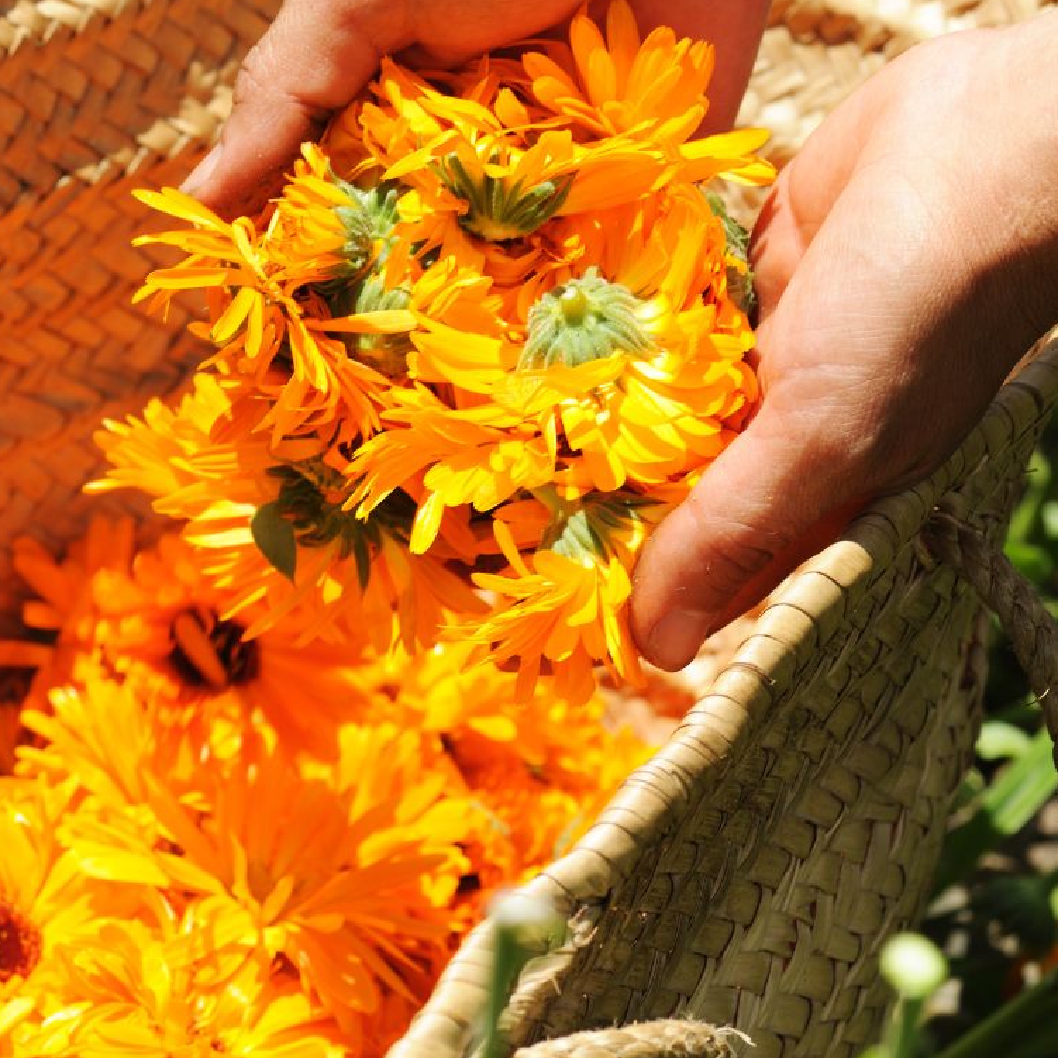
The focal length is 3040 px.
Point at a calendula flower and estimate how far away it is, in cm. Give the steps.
Location: (289, 855)
Edge pixels: (86, 792), (445, 898)
Span in pixels = √((445 - 86)² + (898 - 792)²) = 374 px
True span ≈ 7.5 cm
Distance from the camera = focal length · true span / span in pixels = 3040 · 7.5 / 374 = 61.0 cm
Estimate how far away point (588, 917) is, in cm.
50.1
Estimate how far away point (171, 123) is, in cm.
69.0
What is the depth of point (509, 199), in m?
0.535
